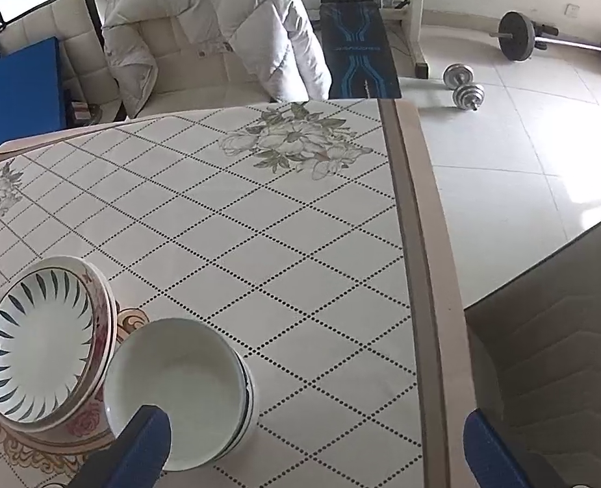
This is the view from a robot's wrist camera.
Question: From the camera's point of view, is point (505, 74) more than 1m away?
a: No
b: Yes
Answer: b

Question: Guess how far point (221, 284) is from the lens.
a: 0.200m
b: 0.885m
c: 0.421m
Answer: c

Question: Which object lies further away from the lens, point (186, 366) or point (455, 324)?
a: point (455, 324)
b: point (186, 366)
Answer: a

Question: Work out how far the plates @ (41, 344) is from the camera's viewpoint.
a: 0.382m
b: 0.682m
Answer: a

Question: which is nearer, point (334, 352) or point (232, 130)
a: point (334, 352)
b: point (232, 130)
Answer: a

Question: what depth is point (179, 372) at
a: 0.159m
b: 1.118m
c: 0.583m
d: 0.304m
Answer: d

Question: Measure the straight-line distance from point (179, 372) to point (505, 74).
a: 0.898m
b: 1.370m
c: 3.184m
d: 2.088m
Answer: d

